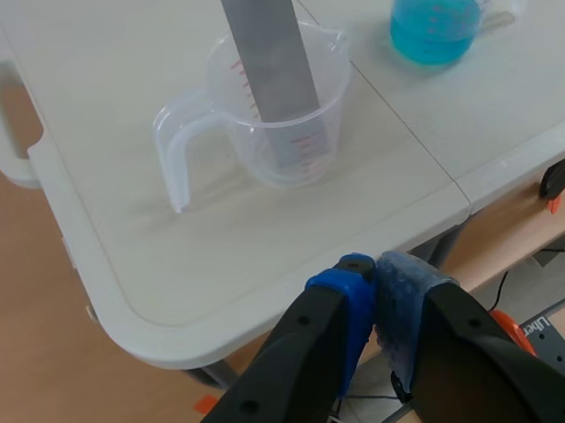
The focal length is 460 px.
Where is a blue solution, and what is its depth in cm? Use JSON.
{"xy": [435, 24], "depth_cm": 36.0}
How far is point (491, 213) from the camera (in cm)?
58.9
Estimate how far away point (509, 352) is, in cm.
8.1
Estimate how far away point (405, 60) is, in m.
0.40
